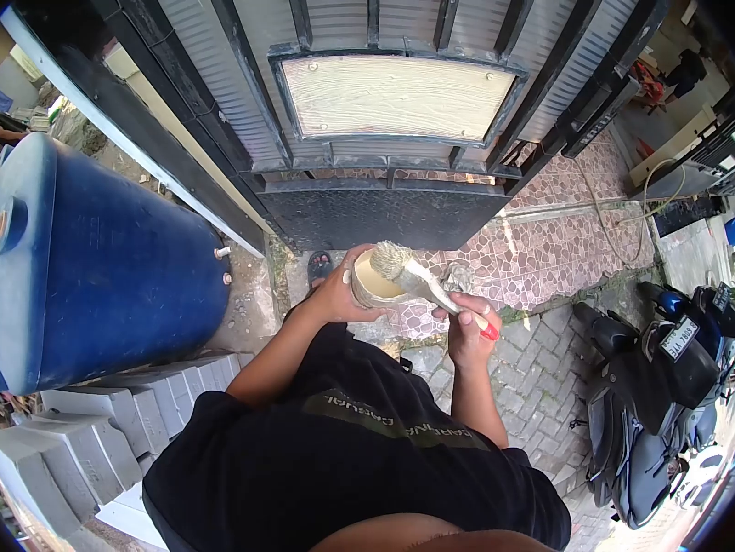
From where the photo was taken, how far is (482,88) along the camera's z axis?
0.373 metres

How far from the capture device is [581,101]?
34.3 cm

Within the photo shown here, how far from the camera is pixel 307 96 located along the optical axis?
408mm

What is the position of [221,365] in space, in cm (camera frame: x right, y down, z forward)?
(-66.7, 42.0, 113.2)

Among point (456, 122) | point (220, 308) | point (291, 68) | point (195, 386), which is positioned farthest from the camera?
point (220, 308)

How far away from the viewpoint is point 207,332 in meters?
1.268

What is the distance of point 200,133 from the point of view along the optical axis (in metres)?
0.442

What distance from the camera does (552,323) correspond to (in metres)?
1.467

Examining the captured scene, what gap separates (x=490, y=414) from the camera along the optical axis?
0.372 m

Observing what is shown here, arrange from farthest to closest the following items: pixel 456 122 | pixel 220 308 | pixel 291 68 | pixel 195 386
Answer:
pixel 220 308, pixel 195 386, pixel 456 122, pixel 291 68

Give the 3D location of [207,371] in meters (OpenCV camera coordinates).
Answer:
(-0.666, 0.409, 1.000)

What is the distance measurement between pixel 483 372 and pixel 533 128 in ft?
1.738

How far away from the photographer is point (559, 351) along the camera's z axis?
1.426 meters

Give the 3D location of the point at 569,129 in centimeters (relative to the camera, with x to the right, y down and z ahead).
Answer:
(42.1, -29.4, 41.1)

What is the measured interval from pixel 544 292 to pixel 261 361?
1616 millimetres

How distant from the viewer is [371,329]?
4.668 feet

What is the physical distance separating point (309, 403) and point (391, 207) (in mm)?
710

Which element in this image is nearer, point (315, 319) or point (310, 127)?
point (315, 319)

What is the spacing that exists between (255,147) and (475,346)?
613mm

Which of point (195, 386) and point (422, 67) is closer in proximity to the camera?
point (422, 67)

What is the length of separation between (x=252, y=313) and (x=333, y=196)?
86.7 centimetres

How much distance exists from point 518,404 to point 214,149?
185.1 cm
